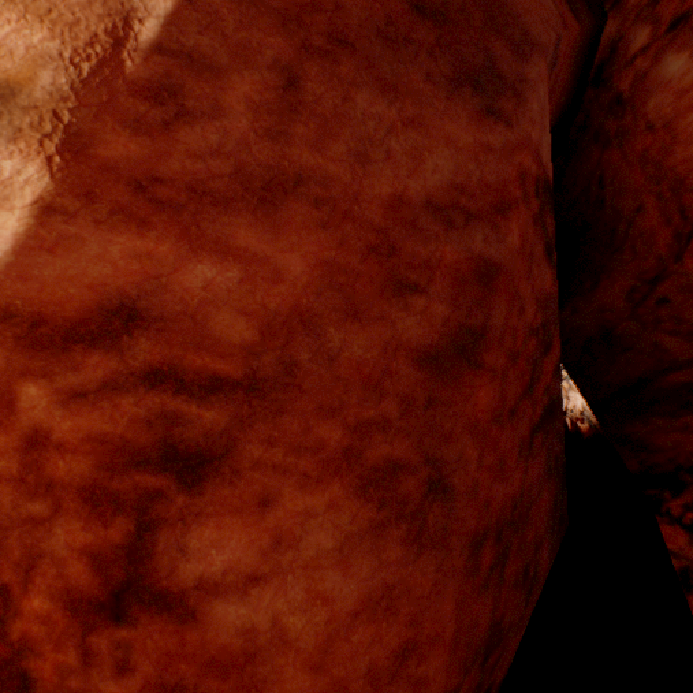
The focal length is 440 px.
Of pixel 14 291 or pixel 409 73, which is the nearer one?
pixel 14 291

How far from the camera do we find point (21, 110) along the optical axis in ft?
5.37

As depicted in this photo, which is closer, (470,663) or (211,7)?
(211,7)

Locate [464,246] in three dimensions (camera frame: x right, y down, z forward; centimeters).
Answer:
(56, -47, 203)

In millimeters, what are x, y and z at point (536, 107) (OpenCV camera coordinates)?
(1001, -1255, 2218)

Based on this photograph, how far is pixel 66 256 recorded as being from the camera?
161cm

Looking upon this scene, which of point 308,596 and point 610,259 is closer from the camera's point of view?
point 308,596

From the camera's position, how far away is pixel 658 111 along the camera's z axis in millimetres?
3888

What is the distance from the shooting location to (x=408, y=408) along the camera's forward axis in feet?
6.28

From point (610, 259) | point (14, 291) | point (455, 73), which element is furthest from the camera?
point (610, 259)

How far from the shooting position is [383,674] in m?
1.83

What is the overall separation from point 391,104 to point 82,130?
127 centimetres

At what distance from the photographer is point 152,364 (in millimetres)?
1638

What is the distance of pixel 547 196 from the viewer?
2457 millimetres

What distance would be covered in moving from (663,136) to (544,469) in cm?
338

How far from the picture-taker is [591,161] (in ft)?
15.0

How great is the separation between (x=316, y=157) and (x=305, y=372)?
92 centimetres

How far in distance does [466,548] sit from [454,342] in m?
0.96

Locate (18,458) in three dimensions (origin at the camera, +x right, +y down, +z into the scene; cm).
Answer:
(-111, 38, 157)

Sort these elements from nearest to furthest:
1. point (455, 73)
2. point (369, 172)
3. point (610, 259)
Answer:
1. point (369, 172)
2. point (455, 73)
3. point (610, 259)

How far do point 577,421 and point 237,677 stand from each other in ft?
122

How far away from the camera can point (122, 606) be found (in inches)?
63.9

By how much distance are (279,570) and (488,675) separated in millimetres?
1866
